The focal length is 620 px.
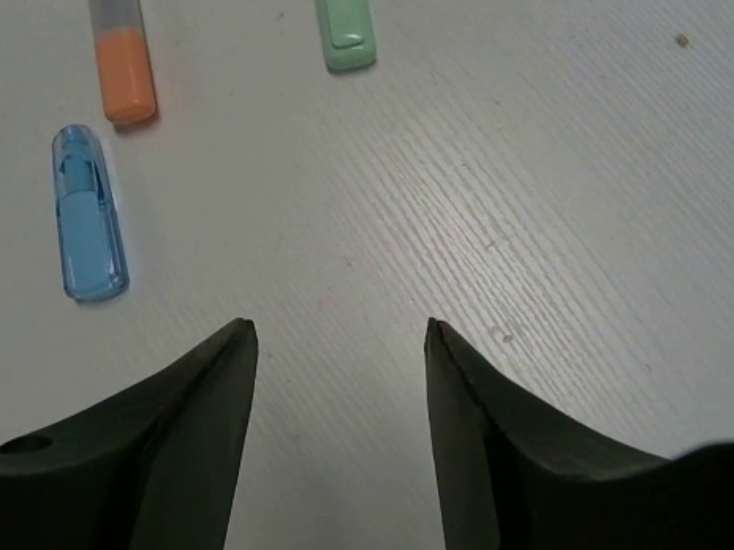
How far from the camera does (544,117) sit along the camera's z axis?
27.6cm

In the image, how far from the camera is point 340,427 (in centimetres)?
26.1

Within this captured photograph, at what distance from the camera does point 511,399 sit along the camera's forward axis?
9.7cm

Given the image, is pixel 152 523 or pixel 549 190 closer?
pixel 152 523

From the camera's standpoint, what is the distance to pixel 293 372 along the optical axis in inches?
10.51

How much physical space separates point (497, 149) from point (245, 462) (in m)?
0.174

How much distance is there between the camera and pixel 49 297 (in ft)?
0.937

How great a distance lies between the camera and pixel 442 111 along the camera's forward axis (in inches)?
11.10

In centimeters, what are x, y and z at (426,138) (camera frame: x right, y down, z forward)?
(2.7, -6.2, 28.1)

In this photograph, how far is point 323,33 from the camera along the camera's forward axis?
0.288m

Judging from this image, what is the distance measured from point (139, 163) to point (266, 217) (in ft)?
0.227

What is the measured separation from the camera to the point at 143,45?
0.295 metres

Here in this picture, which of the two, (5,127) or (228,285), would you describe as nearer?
(228,285)

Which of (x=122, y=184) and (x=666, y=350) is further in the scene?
(x=122, y=184)

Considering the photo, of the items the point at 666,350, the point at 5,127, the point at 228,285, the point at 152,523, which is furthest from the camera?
the point at 5,127

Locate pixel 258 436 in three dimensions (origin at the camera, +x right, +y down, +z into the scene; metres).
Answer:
(-0.046, 0.069, 0.263)

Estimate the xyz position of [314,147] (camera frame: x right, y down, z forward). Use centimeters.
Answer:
(-2.4, -5.9, 28.5)

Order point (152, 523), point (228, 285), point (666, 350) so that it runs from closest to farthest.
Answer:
point (152, 523) < point (666, 350) < point (228, 285)

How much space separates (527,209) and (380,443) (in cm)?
11.8

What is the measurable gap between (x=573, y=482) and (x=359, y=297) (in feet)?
0.738

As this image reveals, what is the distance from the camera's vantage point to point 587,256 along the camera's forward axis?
26.3cm

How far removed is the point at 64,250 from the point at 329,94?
0.141 metres

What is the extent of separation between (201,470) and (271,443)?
0.545ft
